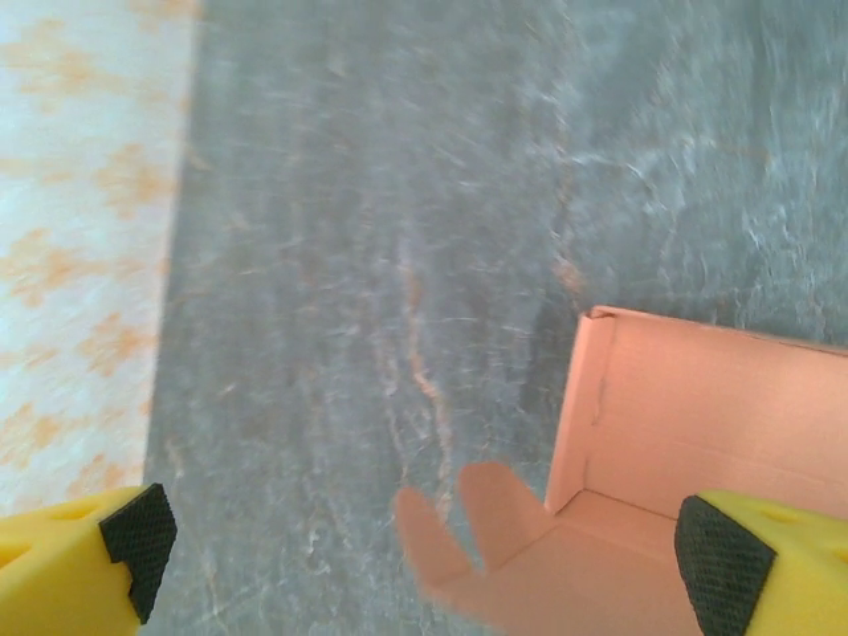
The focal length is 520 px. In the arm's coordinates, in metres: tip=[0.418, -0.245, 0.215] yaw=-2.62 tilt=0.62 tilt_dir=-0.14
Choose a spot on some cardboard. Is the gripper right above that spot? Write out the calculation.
Cardboard: pixel (681, 410)
Where the gripper would land: (622, 354)
Gap right in the image ≈ 0.029 m
Gap up in the image ≈ -0.026 m
Image right, in the arm's axes = (cos(yaw), sin(yaw)) = (cos(-2.62), sin(-2.62)) = (-0.867, -0.498)
Image up, in the arm's axes = (-sin(yaw), cos(yaw)) = (0.498, -0.867)
Move = gap right · image right + gap up · image up = 0.029 · (-0.867, -0.498) + (-0.026) · (0.498, -0.867) = (-0.038, 0.008) m
New position = tip + move = (0.418, -0.245) + (-0.038, 0.008) = (0.380, -0.237) m
Distance to move = √((-0.038)² + 0.008²) = 0.039 m
Lined up (within 0.02 m)? 0.039 ≥ 0.02, so no
